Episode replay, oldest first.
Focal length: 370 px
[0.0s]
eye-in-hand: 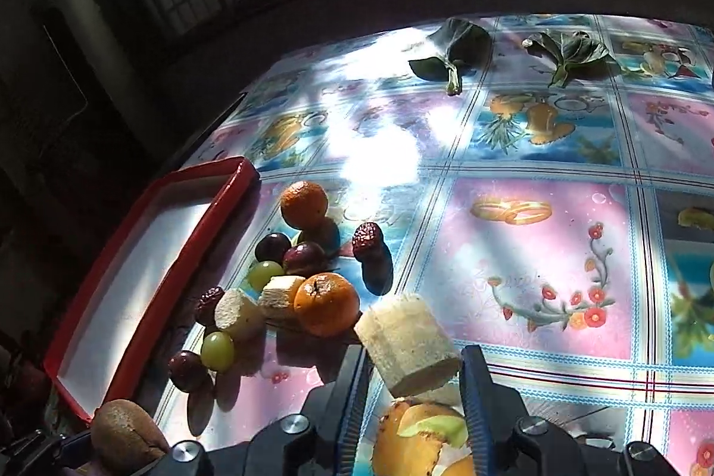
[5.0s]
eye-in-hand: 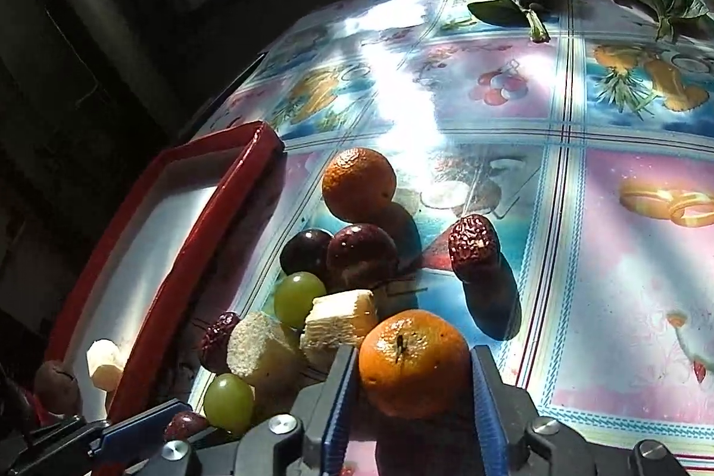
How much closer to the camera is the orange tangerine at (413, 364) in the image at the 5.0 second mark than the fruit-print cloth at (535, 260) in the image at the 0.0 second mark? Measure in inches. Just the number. 4.0
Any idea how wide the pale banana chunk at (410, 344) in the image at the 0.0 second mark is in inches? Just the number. 1.0
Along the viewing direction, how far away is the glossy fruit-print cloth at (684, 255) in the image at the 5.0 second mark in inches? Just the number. 4.5
